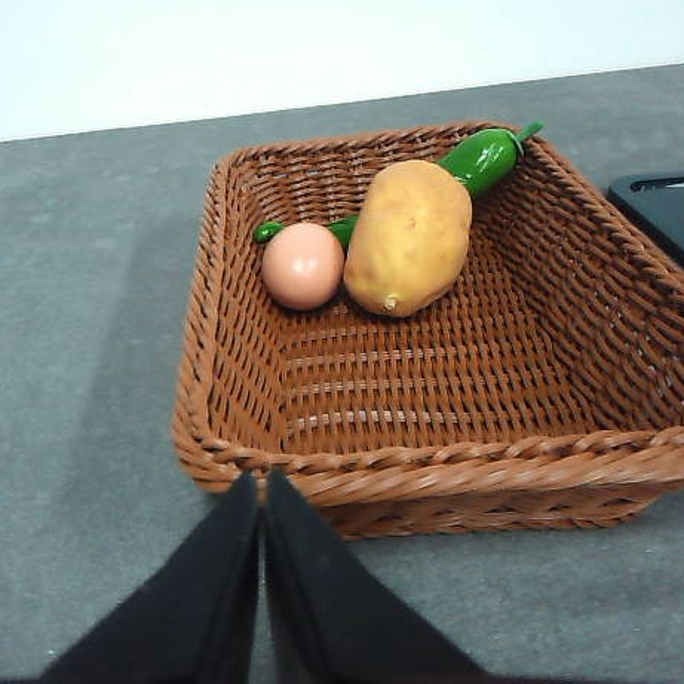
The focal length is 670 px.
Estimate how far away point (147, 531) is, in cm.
26.2
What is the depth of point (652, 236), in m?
0.413
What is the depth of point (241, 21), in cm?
64.7
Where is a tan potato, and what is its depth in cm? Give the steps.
Position in the image: (407, 252)
Endpoints: (358, 222), (463, 259)
Apparent size = √((463 − 358)² + (259 − 222)²) = 111 px
True size ≈ 5.3 cm
Distance from the camera = focal length × true size ÷ apparent size = 670 × 5.3 ÷ 111 = 32.0 cm
